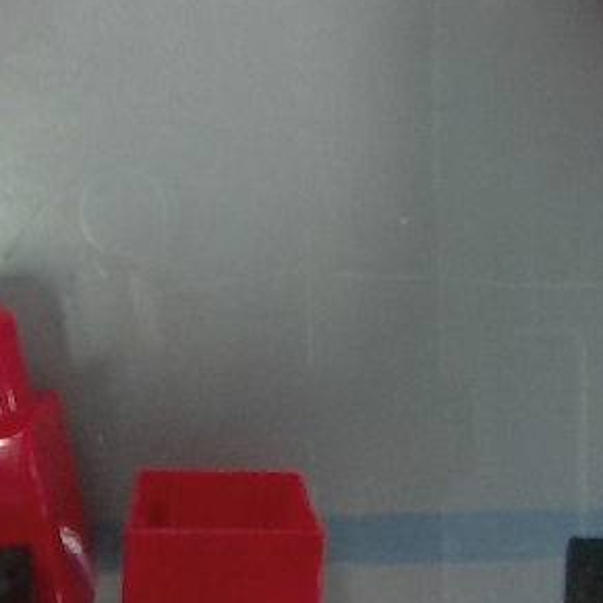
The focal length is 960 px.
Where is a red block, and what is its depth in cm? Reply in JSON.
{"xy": [226, 546], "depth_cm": 14.8}
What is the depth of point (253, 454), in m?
0.187
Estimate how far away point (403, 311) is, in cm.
18.8
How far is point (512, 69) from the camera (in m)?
0.188
